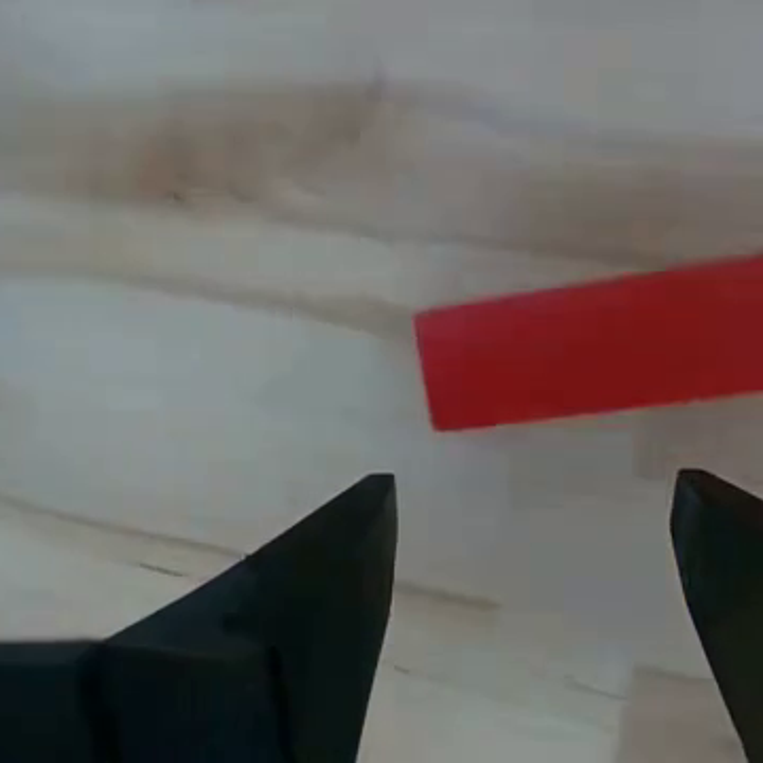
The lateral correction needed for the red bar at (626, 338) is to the right.
